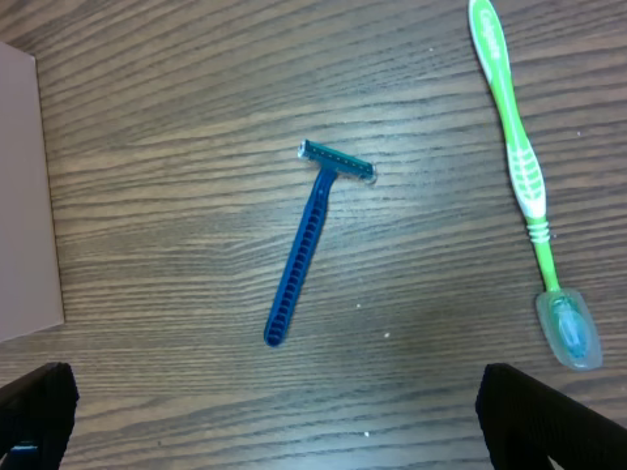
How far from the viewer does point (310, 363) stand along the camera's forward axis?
245 mm

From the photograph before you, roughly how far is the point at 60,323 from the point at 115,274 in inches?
2.10

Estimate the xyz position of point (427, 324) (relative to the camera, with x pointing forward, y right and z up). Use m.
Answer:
(0.234, 0.060, -0.048)

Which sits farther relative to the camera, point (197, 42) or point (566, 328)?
point (197, 42)

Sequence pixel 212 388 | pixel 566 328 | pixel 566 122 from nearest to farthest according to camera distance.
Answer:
1. pixel 566 328
2. pixel 566 122
3. pixel 212 388

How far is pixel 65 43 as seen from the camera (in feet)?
0.890

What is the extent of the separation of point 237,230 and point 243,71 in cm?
9.6

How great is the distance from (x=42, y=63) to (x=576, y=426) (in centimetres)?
34.2

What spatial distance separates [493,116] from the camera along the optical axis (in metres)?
0.228

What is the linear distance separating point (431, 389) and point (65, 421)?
0.192m

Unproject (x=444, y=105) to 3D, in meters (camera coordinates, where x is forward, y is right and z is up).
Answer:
(0.232, 0.069, 0.069)

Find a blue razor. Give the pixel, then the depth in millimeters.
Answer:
(308, 248), 240 millimeters

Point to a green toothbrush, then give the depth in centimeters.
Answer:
(523, 169), 21.4 centimeters

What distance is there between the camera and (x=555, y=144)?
8.79 inches

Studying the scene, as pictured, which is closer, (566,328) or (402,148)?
(566,328)

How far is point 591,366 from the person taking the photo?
207 millimetres

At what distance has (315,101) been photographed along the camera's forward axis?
24.3 centimetres

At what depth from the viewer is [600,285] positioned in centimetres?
22.1

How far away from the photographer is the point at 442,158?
9.14 inches
